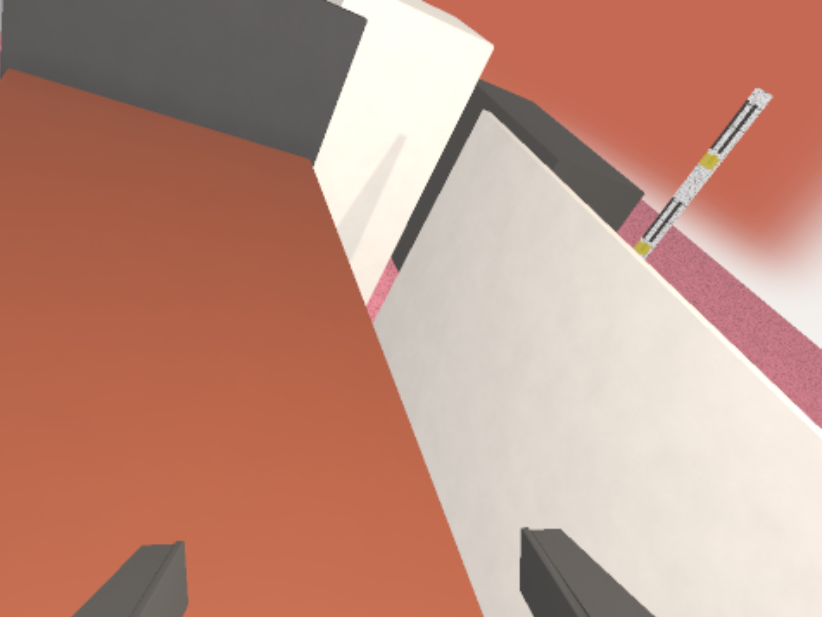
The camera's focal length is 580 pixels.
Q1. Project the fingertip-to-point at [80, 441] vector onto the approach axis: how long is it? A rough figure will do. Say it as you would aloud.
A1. Three hundred forty-one millimetres.

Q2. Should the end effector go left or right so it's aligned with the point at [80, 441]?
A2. Left.

